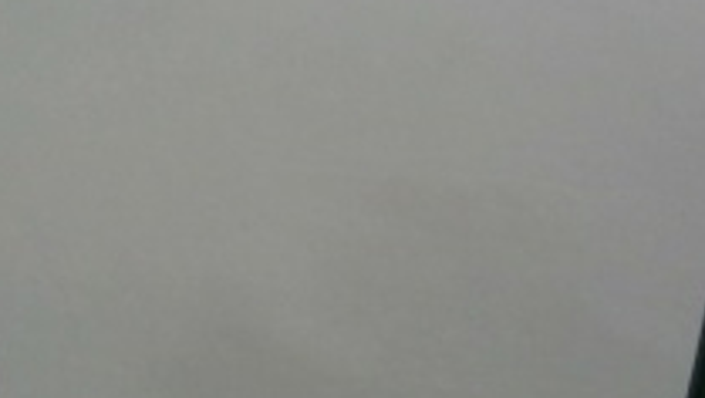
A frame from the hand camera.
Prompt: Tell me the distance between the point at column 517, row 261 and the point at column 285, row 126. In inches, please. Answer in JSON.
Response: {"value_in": 4}

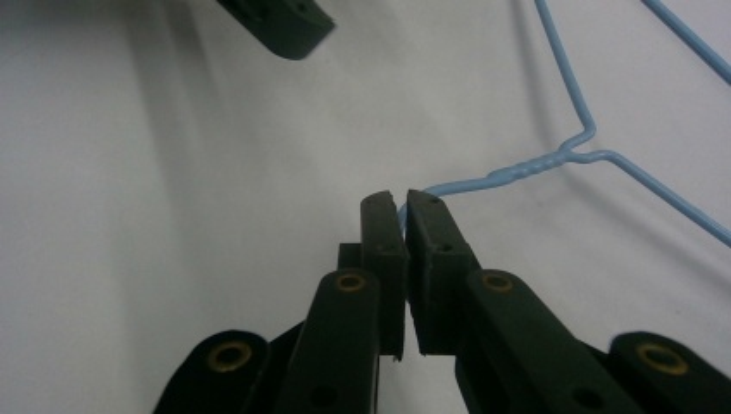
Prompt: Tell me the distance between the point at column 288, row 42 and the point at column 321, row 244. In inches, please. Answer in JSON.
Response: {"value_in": 3}

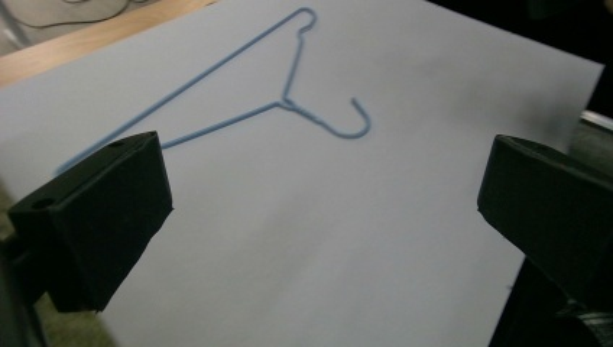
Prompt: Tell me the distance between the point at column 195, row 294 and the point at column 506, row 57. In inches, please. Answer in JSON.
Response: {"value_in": 19}

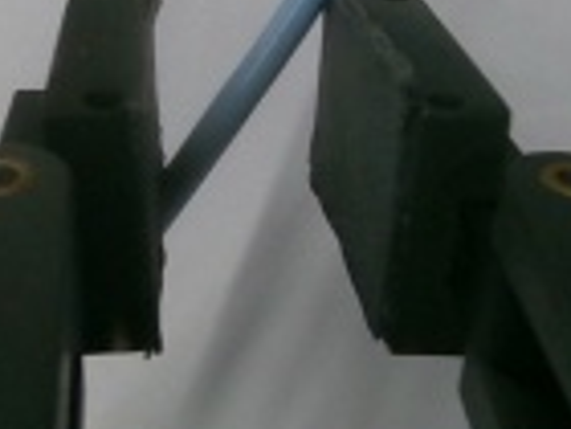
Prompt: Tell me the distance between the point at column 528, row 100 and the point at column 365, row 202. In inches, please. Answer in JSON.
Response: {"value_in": 2}

